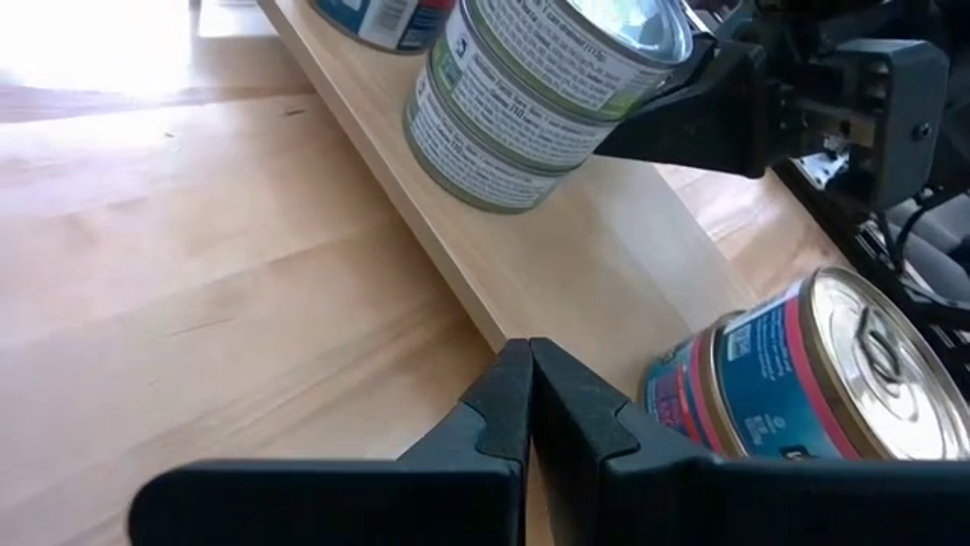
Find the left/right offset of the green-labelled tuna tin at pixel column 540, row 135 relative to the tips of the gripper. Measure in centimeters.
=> Right by 1.1 cm
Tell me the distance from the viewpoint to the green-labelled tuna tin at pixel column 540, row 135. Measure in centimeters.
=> Approximately 19.9 cm
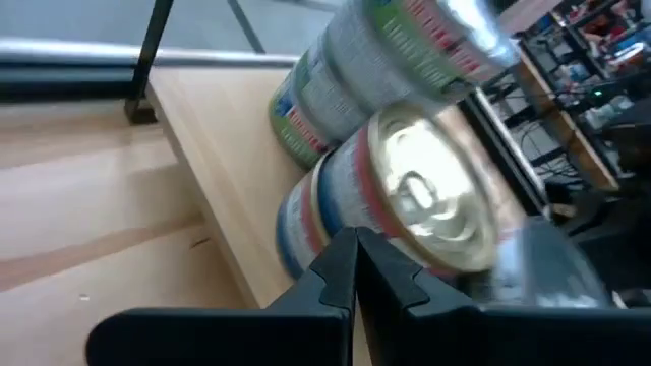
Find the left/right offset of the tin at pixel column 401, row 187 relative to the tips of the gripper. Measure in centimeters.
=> Right by 2.3 cm
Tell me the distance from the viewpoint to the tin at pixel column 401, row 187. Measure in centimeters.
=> Approximately 14.8 cm
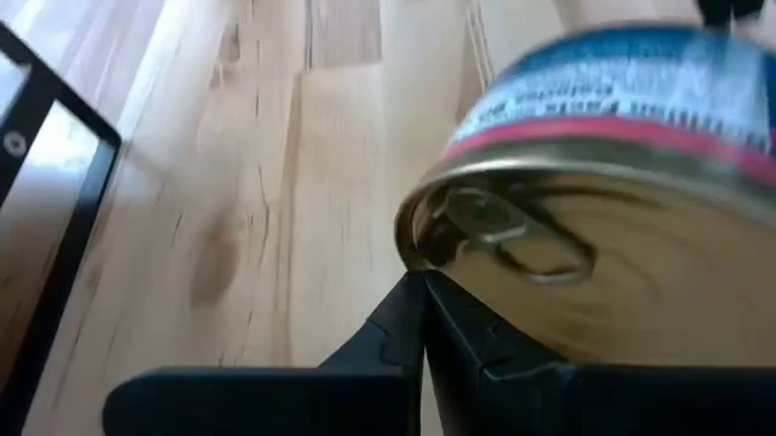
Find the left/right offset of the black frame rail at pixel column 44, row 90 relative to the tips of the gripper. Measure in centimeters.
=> Left by 14.3 cm
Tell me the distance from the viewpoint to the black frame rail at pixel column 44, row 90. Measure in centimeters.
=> Approximately 14.9 cm
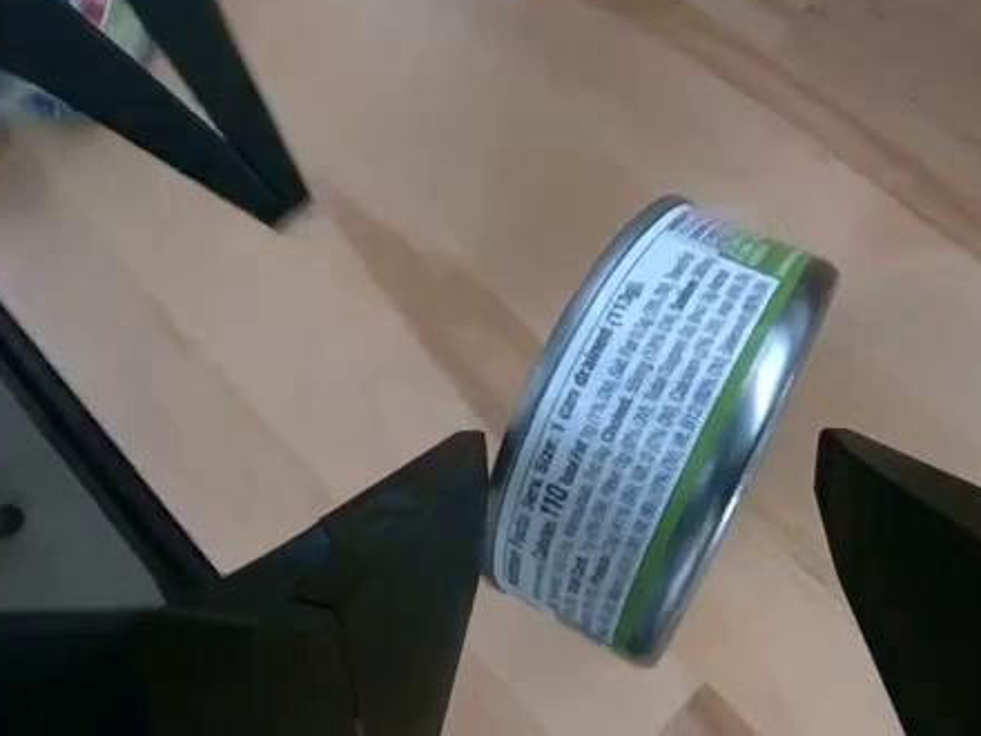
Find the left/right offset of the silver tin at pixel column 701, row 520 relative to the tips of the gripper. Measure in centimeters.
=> Right by 0.5 cm
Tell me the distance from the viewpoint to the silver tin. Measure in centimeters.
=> Approximately 10.5 cm
